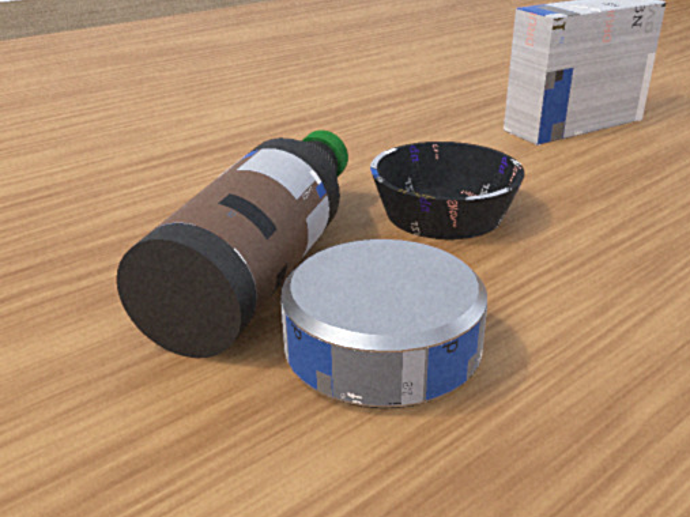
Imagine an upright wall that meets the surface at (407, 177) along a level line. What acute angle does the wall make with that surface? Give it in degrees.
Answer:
roughly 20 deg
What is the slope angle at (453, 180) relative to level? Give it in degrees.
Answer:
roughly 69 deg
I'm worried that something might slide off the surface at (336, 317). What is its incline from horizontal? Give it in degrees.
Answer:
roughly 0 deg
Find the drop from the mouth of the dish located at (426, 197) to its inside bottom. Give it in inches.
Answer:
roughly 1 in
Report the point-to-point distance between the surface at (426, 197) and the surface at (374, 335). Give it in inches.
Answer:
roughly 6 in
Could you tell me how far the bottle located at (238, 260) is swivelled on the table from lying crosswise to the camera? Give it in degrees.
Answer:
roughly 71 deg
